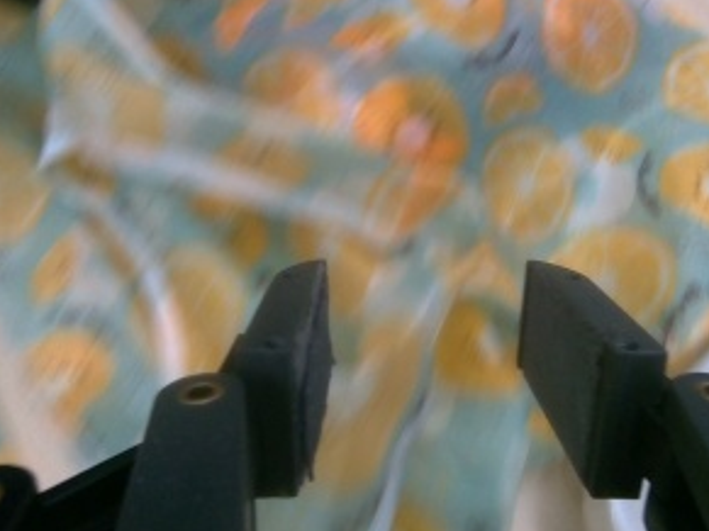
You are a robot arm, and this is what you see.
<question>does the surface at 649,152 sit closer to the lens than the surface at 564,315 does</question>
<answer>No.</answer>
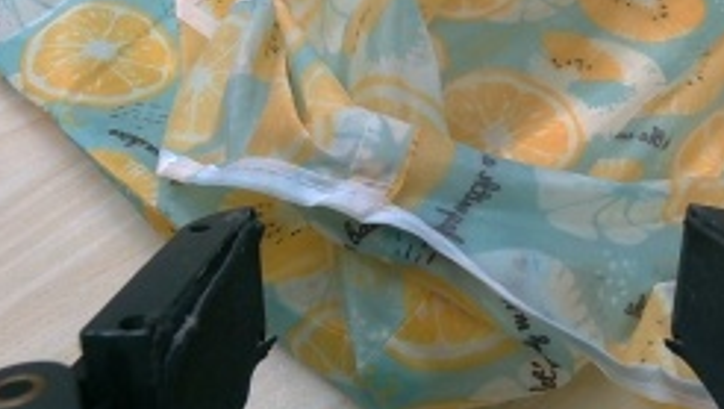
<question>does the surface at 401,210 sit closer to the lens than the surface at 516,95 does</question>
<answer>Yes.</answer>
